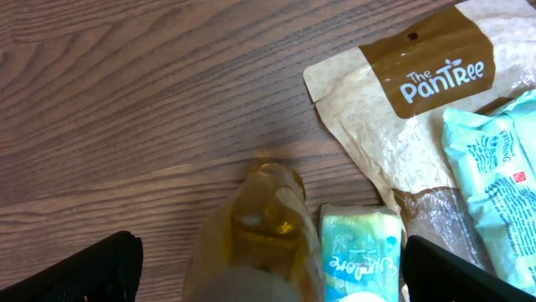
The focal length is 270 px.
If the small teal pack at (362, 229) were pushed a little toward the left edge of the frame, would it get farther from the centre?
no
Which has less clearance from the photo's bottom edge, the pale blue packet at (488, 142) or the small teal pack at (362, 229)?
the small teal pack
For someone standing behind the camera and facing the same way, is the small teal pack at (362, 229) to their left or right of the pale blue packet at (488, 142)?
left
Looking through the wrist camera, on which side of the gripper would you find the pale blue packet at (488, 142): left or right?
right
